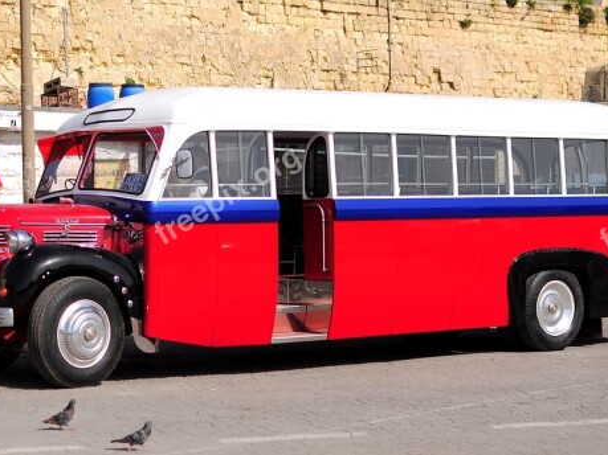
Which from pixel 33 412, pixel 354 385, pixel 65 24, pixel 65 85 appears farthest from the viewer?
pixel 65 24

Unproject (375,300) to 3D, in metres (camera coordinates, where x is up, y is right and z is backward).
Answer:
(-0.70, 0.68, -12.96)

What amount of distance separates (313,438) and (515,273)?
5.36 m

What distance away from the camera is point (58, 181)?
12644 mm

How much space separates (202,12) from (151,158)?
20156mm

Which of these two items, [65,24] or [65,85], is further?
[65,24]

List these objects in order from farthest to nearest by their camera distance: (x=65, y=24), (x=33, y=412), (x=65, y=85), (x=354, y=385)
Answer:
(x=65, y=24) > (x=65, y=85) > (x=354, y=385) > (x=33, y=412)

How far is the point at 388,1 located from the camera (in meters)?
35.4

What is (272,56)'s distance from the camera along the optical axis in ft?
108

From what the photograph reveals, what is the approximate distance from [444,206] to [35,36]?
1695 cm

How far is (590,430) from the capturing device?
31.5 ft

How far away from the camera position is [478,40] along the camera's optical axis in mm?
37829

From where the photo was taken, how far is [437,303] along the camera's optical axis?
1340 centimetres

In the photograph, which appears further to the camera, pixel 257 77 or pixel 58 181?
pixel 257 77

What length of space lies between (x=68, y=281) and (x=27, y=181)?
6552 millimetres

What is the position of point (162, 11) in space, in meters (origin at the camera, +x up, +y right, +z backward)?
(4.86, -3.18, -30.66)

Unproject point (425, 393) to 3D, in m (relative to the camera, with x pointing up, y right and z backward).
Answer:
(-1.37, 1.00, -11.29)

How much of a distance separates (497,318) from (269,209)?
9.97ft

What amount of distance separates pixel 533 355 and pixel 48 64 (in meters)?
17.2

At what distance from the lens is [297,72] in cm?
3337

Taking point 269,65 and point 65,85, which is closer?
point 65,85

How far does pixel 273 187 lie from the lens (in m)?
12.2

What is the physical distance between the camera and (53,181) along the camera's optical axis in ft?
41.7
